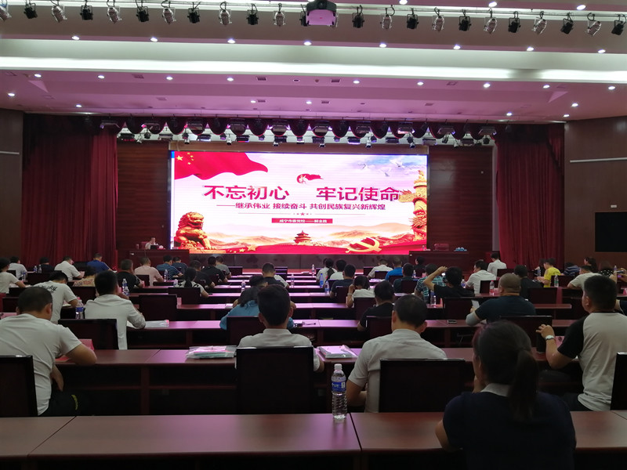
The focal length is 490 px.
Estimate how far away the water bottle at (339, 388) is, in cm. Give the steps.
Edges: (338, 363), (339, 420)
Physical size: about 25.0 cm
Size in the image = sqrt((339 - 338)^2 + (420 - 363)^2) = 57 px
Depth = focal length * physical size / size in the image = 490 * 25.0 / 57 = 214.9 cm
